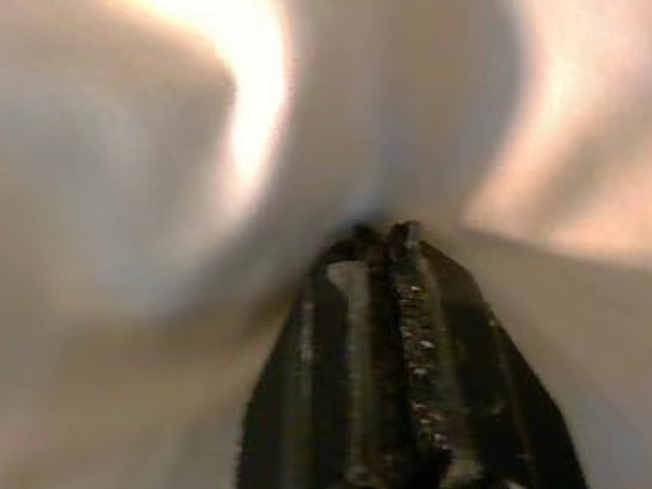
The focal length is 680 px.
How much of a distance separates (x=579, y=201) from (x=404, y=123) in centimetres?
2.8

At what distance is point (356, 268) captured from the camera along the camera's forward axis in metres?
0.085

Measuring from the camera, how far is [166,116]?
7.9 centimetres

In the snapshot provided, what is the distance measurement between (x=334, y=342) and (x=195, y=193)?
0.024m

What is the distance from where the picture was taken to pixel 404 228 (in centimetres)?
8.6

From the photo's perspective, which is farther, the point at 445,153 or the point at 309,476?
the point at 445,153

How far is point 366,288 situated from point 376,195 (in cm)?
1.5

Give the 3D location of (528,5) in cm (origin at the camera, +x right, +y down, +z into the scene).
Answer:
(2.7, -3.2, 8.8)

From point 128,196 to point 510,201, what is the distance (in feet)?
0.172

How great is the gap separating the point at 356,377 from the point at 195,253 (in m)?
0.025

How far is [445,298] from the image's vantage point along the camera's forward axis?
8.2 centimetres

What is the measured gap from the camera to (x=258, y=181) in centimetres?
8.2

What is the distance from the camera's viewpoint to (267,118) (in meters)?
0.080

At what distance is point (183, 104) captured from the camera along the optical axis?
79 mm

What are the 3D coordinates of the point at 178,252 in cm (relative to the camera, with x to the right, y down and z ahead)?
(-1.8, 0.1, 8.1)

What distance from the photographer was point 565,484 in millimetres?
68

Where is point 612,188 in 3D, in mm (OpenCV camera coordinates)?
(40, -8, 93)

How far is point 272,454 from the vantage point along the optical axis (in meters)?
0.069

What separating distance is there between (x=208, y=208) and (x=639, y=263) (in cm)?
6.2

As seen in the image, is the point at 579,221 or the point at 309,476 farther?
the point at 579,221
